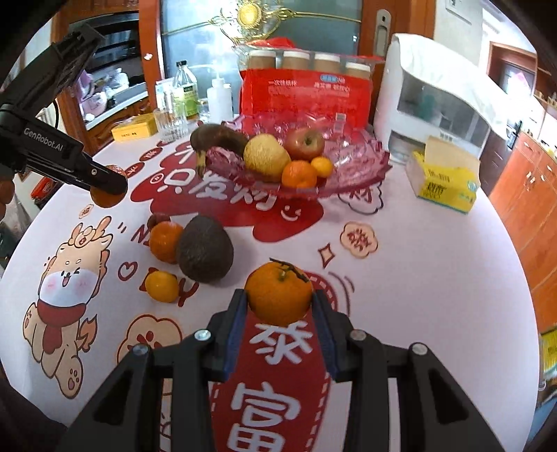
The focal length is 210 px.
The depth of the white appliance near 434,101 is twenty-six centimetres.
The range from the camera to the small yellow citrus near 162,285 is seventeen centimetres.
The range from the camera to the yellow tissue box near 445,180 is twenty-seven centimetres.
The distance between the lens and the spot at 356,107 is thirty-six centimetres.
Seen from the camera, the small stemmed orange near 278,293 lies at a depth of eleven centimetres.
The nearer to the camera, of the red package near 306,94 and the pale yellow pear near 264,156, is the pale yellow pear.
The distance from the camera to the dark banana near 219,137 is twenty-five centimetres.
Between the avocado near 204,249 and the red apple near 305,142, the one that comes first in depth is the avocado.
